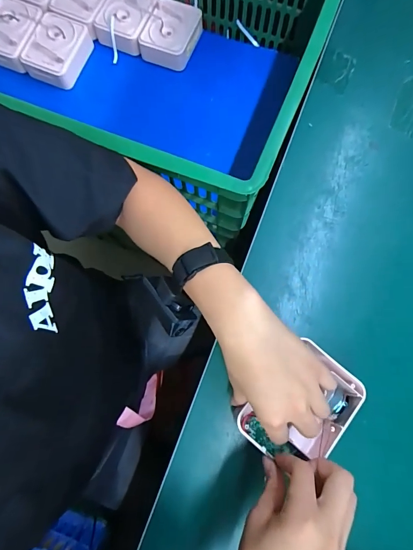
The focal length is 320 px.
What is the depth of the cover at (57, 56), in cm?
64.0
